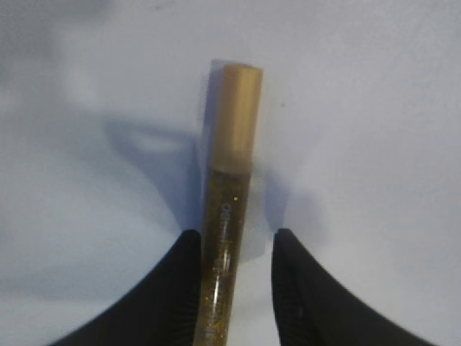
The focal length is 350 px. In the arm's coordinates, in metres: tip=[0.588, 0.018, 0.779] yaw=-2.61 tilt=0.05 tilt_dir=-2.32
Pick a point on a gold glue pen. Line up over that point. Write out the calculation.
Gold glue pen: pixel (229, 217)
Going straight down, the gripper lands at: (238, 265)
Error right in the image ≈ -0.004 m
Error up in the image ≈ 0.017 m
Image right, in the arm's axes = (cos(yaw), sin(yaw)) = (cos(-2.61), sin(-2.61)) = (-0.862, -0.507)
Image up, in the arm's axes = (-sin(yaw), cos(yaw)) = (0.507, -0.862)
Move = error right × image right + error up × image up = -0.004 × (-0.862, -0.507) + 0.017 × (0.507, -0.862) = (0.012, -0.013) m
Goal = tip + move = (0.588, 0.018) + (0.012, -0.013) = (0.600, 0.005) m
Length of the move = √(0.012² + (-0.013)²) = 0.018 m
Lined up before the move (within 0.02 m)? 0.018 < 0.02, so yes
